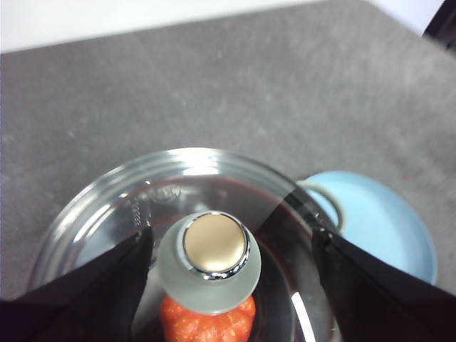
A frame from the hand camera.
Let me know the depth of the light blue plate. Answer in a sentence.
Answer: The depth of the light blue plate is 466 mm.
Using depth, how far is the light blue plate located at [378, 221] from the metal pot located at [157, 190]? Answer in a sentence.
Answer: The segment joining the light blue plate located at [378, 221] and the metal pot located at [157, 190] has a length of 326 mm.
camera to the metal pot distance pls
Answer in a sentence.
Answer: The depth of the metal pot is 308 mm.
